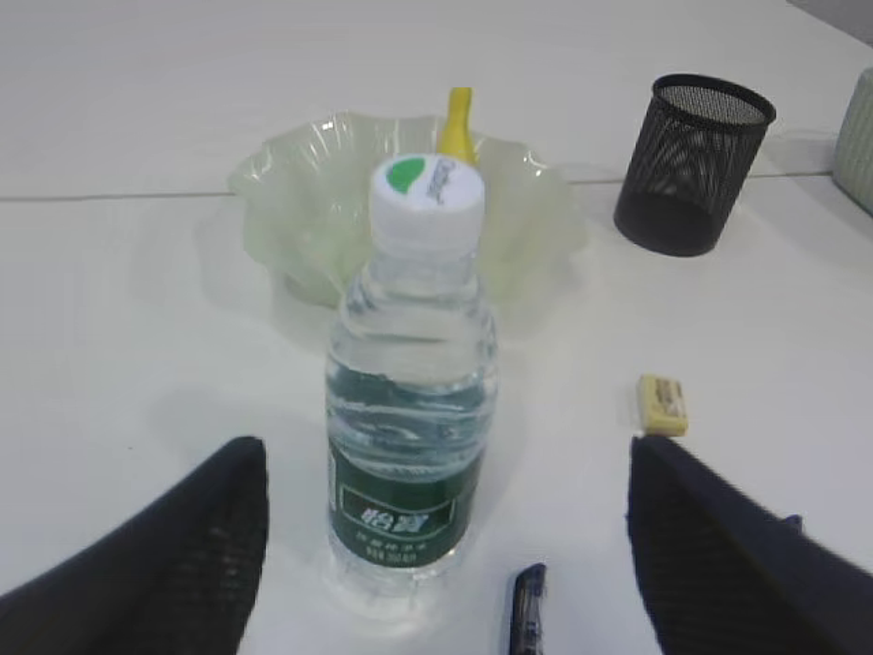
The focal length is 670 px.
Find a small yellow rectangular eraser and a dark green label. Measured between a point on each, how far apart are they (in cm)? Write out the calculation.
Small yellow rectangular eraser: at (663, 404), depth ≈ 36.1 cm
Dark green label: at (405, 508), depth ≈ 23.2 cm
Gap across the image ≈ 13.3 cm
Depth gap = 36.1 - 23.2 = 12.9 cm
Total distance = √(gap across the image² + depth gap²) = √(13.3² + 12.9²) = 18.5 cm
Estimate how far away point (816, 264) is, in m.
0.509
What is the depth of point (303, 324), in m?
0.397
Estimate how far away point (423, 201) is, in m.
0.175
